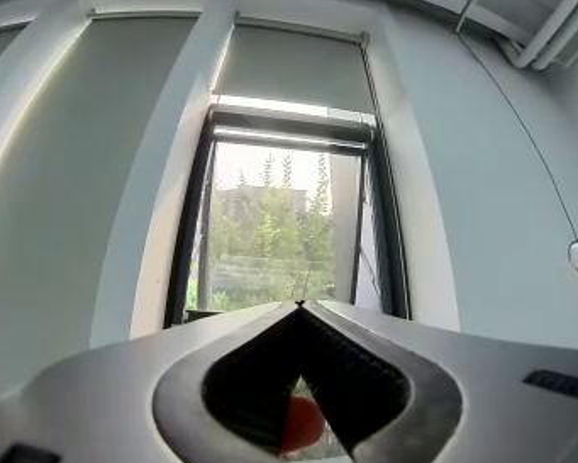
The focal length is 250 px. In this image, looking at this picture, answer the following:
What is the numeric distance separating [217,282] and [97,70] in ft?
3.630

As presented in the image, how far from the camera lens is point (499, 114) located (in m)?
0.869

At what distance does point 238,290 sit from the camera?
113.4 cm

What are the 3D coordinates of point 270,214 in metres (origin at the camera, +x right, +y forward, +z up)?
(-0.081, 1.105, 0.072)

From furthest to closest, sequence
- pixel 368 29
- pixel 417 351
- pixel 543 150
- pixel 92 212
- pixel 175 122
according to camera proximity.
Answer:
pixel 368 29 → pixel 543 150 → pixel 92 212 → pixel 175 122 → pixel 417 351

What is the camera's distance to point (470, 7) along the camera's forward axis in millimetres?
901

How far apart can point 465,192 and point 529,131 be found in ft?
2.414

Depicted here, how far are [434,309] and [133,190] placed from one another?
0.853m

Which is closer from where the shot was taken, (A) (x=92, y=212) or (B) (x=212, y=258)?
(A) (x=92, y=212)

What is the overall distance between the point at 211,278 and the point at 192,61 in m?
0.860

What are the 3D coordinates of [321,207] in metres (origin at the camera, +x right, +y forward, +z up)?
(0.142, 1.127, 0.103)

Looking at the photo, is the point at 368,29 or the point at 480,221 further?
the point at 368,29

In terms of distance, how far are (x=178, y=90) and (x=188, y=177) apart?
29.4 centimetres

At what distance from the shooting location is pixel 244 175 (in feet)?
3.508

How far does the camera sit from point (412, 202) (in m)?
0.801

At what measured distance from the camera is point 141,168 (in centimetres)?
57.1

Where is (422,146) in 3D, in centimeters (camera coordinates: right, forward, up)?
(43.3, 72.5, 26.1)

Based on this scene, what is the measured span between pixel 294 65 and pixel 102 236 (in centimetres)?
104.7

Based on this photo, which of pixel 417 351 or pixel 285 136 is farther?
pixel 285 136

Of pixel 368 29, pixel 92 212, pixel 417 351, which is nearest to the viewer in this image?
pixel 417 351

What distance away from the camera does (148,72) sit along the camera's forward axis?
891 mm

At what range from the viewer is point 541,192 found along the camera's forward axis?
761 millimetres

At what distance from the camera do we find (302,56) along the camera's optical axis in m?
1.054
